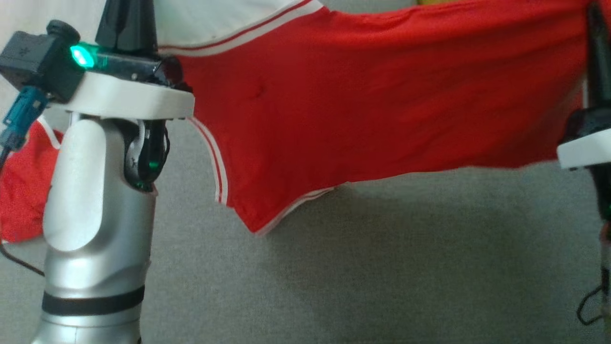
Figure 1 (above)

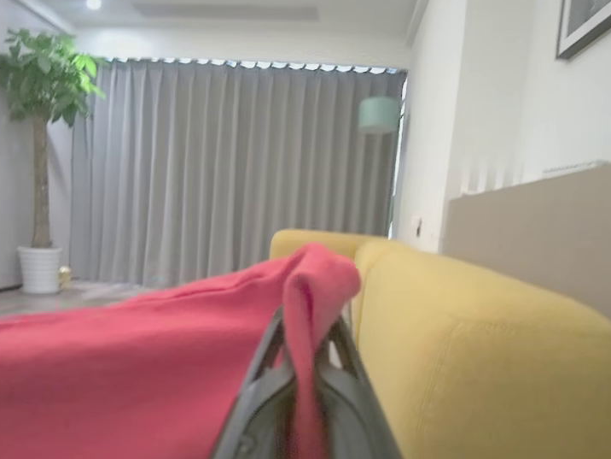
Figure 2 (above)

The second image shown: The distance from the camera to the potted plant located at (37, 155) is 3.3 metres.
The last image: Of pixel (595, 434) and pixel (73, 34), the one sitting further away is pixel (73, 34).
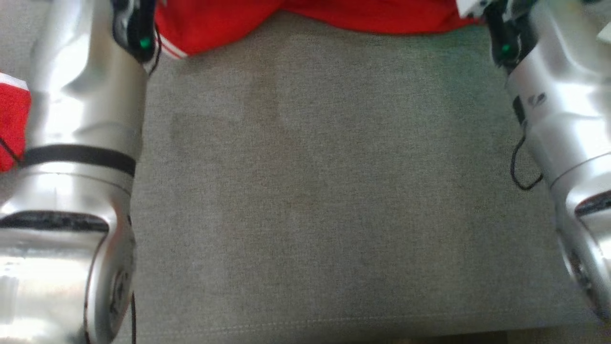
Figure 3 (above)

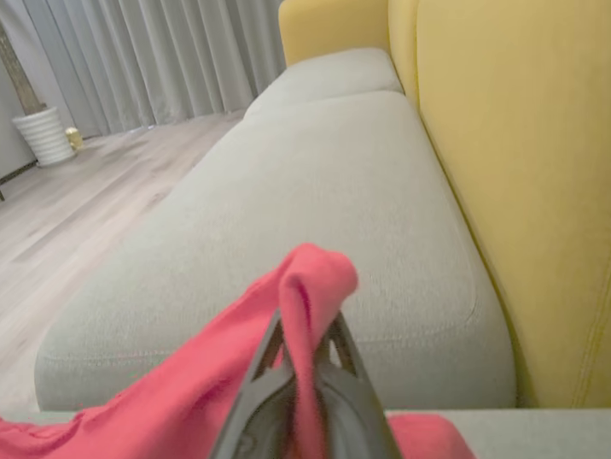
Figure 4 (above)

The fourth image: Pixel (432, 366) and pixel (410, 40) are 1.2 metres apart.
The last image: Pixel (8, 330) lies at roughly 1.2 metres from the camera.
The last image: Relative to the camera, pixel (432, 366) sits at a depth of 0.4 metres.
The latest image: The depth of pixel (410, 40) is 1.4 metres.
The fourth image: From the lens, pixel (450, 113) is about 0.8 metres away.
